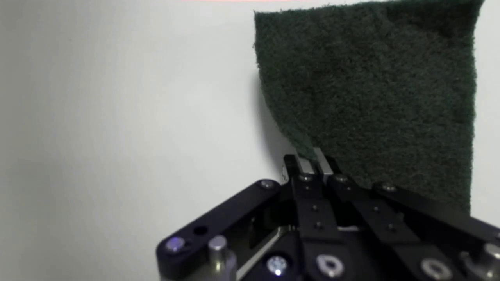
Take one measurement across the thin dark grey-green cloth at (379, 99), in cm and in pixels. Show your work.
Actual size ≈ 12.1 cm
Edges: (262, 92), (474, 106)
Size in the image = √((474 − 262)² + (106 − 92)²) = 212 px
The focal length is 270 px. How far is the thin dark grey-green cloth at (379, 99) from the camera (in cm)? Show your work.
Distance from the camera = focal length × actual size / size in the image = 270 × 12.1 / 212 = 15.4 cm
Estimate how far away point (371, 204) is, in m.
0.102
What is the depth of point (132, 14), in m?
0.178
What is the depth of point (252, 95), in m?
0.174
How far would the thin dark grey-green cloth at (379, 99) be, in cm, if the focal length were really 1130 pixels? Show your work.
Distance from the camera = focal length × actual size / size in the image = 1130 × 12.1 / 212 = 64.5 cm
